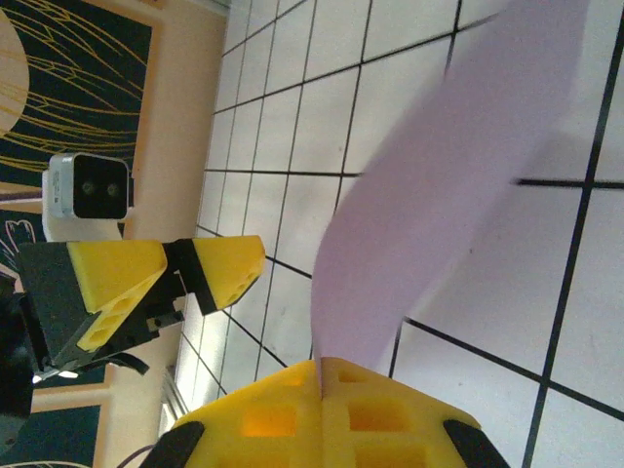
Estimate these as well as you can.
Q: Between pixel (237, 362) and pixel (606, 397), which is at greater depth?
1: pixel (606, 397) 2: pixel (237, 362)
A: 2
Q: Can you tell how far pixel (113, 272) is from the camera?
1: 171 millimeters 2: 92 millimeters 3: 49 millimeters 4: 320 millimeters
A: 1
Q: Give the depth of pixel (234, 35) relative to the camera.
1: 632 millimeters 2: 430 millimeters
A: 1
Q: how far is it pixel (71, 135) to pixel (606, 397)
1: 746 millimeters 2: 3519 millimeters 3: 2098 millimeters 4: 1251 millimeters
A: 1
Q: Check which of pixel (71, 135) and pixel (285, 78) is farther from the camera.
1: pixel (71, 135) 2: pixel (285, 78)
A: 1
